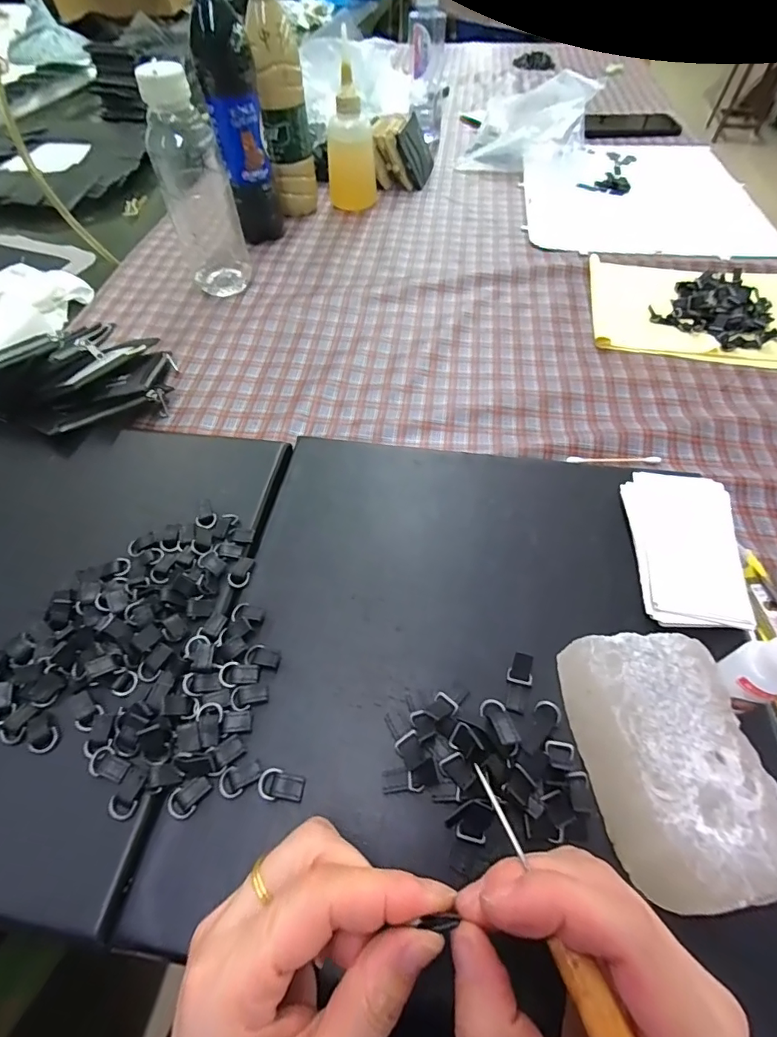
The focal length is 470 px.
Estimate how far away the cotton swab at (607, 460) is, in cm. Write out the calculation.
Edges: (565, 460), (661, 460)
Real size ≈ 7.8 cm
Size in the image = 661 - 565 = 96 px
Depth = focal length * real size / size in the image = 470 * 7.8 / 96 = 38.2 cm
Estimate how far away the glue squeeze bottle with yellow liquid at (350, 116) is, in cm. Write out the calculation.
Edges: (343, 38), (357, 212)
Real size ≈ 22.4 cm
Size in the image = sqrt((357 - 343)^2 + (212 - 38)^2) = 175 px
Depth = focal length * real size / size in the image = 470 * 22.4 / 175 = 60.2 cm
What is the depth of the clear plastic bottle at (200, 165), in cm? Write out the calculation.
Edges: (153, 59), (231, 296)
Real size ≈ 25.2 cm
Size in the image = sqrt((231 - 153)^2 + (296 - 59)^2) = 250 px
Depth = focal length * real size / size in the image = 470 * 25.2 / 250 = 47.4 cm
